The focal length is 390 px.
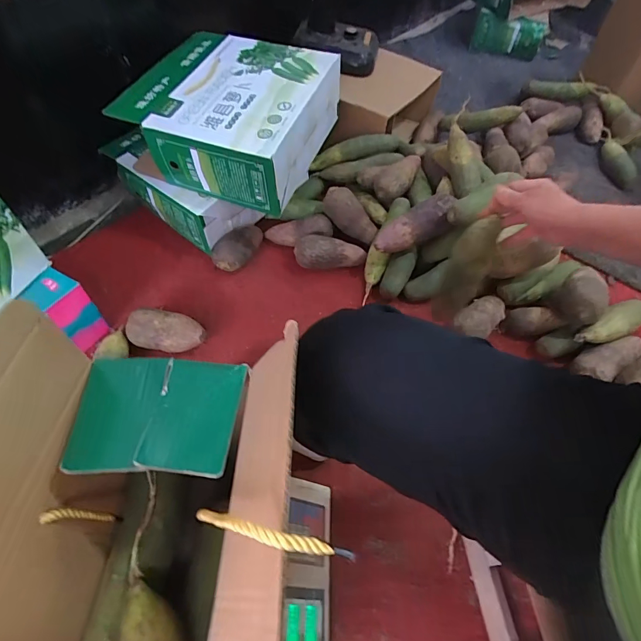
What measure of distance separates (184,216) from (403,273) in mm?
491

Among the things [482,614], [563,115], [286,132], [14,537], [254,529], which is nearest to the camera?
[254,529]

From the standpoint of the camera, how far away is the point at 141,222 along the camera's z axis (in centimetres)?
98.2

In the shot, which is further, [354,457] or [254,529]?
[354,457]

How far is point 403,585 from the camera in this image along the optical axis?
55.0 cm

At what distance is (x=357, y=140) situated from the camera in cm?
100.3

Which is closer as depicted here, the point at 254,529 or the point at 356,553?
the point at 254,529

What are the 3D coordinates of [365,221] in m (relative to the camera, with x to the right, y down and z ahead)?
(0.103, -0.229, 0.895)

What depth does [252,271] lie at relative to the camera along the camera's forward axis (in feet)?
2.832

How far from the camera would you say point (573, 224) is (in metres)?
0.463

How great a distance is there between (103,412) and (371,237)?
73.8 cm

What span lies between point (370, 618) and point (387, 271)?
601mm

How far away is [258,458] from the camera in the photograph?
24.4 centimetres

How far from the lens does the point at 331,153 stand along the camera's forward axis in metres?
1.010

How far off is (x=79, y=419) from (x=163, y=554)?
0.542 feet

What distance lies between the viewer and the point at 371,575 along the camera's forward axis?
0.548 m

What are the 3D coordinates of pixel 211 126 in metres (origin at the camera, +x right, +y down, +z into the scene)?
(-0.202, -0.360, 0.719)

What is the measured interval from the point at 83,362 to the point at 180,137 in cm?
53.1

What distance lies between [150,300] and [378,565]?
25.47 inches

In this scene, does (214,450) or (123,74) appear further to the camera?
(123,74)

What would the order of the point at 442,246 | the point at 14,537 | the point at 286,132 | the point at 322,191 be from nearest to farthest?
the point at 14,537, the point at 286,132, the point at 442,246, the point at 322,191

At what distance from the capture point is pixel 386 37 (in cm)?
151.4

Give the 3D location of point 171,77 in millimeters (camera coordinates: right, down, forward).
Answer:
(-306, -498, 795)
